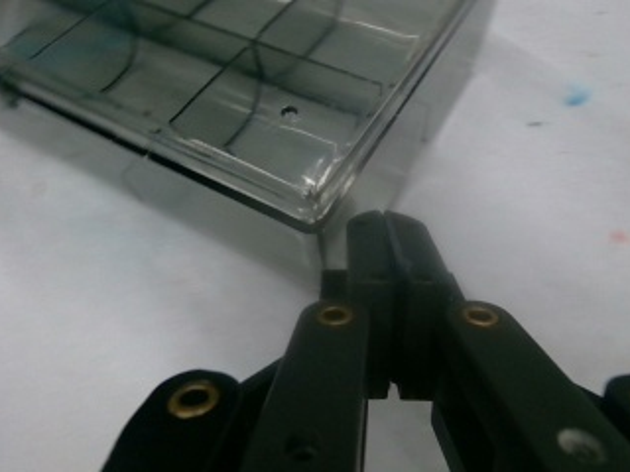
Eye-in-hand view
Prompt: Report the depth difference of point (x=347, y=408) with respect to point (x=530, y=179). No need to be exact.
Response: -4 inches, approximately.

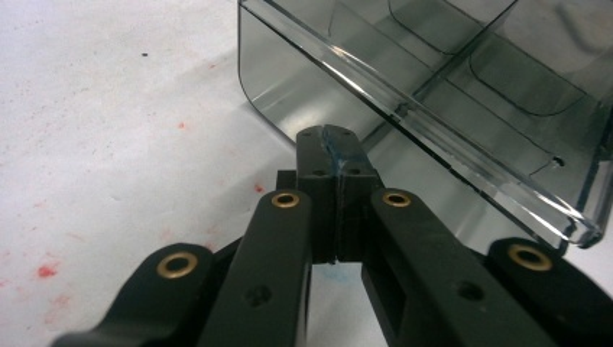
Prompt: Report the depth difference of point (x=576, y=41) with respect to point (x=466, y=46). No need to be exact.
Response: 2 inches, approximately.

